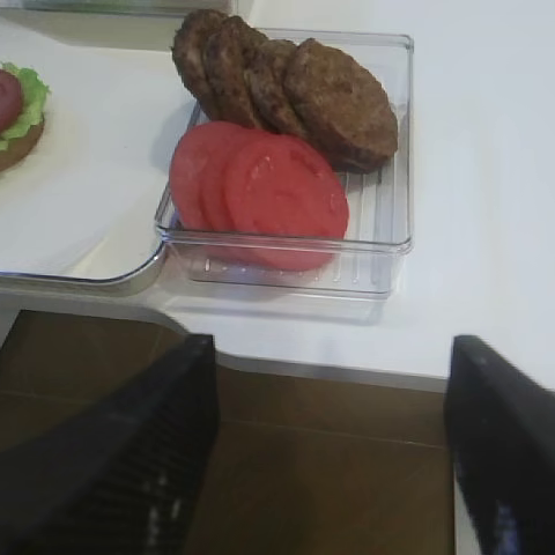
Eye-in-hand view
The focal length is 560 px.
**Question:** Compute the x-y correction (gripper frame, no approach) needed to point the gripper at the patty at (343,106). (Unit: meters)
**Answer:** right by 0.008 meters, up by 0.026 meters

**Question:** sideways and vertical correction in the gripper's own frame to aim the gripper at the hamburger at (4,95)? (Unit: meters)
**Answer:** left by 0.217 meters, up by 0.031 meters

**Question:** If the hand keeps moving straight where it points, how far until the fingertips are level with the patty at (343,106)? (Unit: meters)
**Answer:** 0.271 meters

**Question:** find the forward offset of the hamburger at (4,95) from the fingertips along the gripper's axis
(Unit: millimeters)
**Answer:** 288 millimeters

